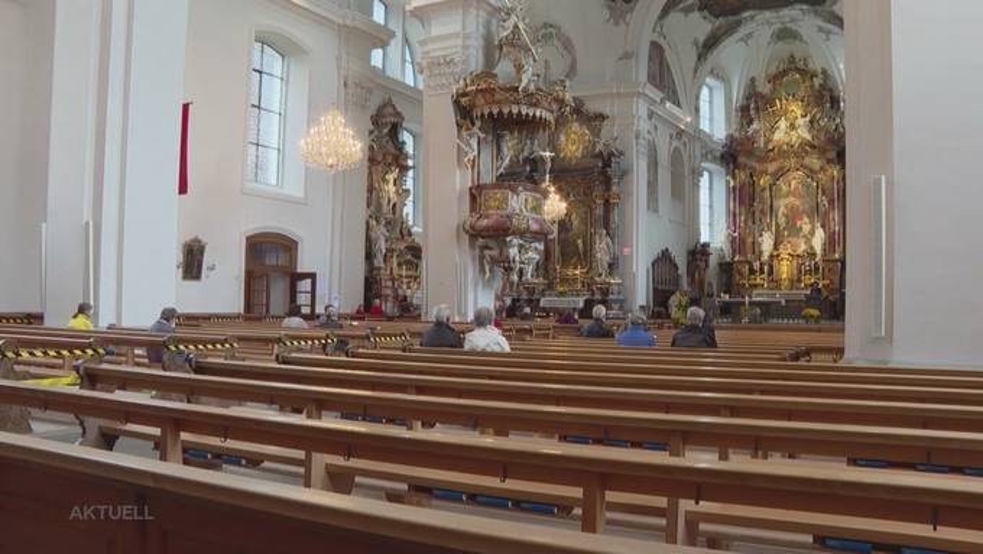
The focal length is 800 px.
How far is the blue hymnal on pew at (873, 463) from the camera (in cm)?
344.8
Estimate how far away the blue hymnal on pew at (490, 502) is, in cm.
292.8
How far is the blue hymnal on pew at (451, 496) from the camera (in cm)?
321.1
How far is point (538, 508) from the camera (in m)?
2.915
